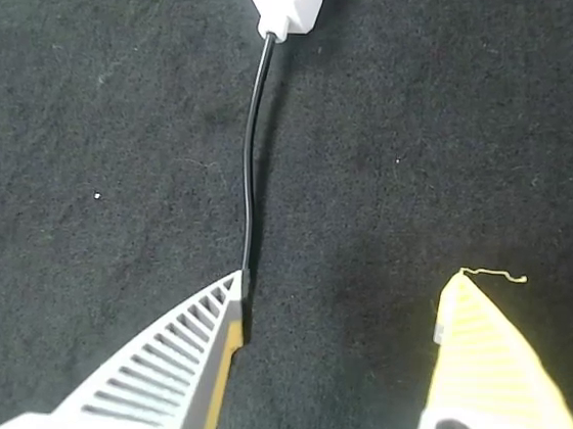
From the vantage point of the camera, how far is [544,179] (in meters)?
0.155

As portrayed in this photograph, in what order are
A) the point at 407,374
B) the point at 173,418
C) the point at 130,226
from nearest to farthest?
the point at 173,418 < the point at 407,374 < the point at 130,226

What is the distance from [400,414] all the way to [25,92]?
20.5cm

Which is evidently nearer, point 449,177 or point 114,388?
point 114,388

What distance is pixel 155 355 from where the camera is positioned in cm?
9.5

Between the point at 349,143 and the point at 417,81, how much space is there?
3.3cm

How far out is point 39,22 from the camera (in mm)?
214

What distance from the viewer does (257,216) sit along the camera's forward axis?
0.577 feet

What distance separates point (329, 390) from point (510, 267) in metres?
0.072

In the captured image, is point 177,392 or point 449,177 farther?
point 449,177

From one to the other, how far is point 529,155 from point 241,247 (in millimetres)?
104

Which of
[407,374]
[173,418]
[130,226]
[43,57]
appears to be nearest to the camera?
[173,418]

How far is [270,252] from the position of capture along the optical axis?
0.172m

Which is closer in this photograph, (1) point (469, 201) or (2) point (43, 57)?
(1) point (469, 201)

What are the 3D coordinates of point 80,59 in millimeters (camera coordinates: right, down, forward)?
(-93, -70, 206)

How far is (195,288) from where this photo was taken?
0.178m

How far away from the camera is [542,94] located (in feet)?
0.523

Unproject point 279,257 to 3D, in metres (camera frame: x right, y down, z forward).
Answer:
(-0.002, 0.016, 0.171)

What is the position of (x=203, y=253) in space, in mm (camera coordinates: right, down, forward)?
(-32, 15, 179)

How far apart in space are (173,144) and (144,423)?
129 mm

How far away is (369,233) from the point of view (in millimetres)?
165

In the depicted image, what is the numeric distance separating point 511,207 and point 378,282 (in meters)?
0.049

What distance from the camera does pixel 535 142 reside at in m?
0.157
